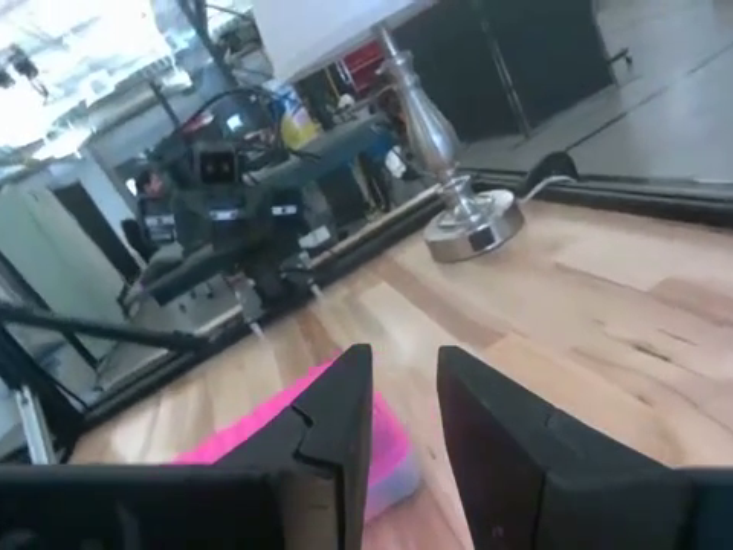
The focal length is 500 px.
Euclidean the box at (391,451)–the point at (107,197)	4057 mm
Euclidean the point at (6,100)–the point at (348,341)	4013 mm
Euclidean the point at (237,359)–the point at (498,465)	655 mm
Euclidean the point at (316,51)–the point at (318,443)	554 mm
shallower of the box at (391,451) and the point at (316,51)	the box at (391,451)
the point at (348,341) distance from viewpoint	574 mm
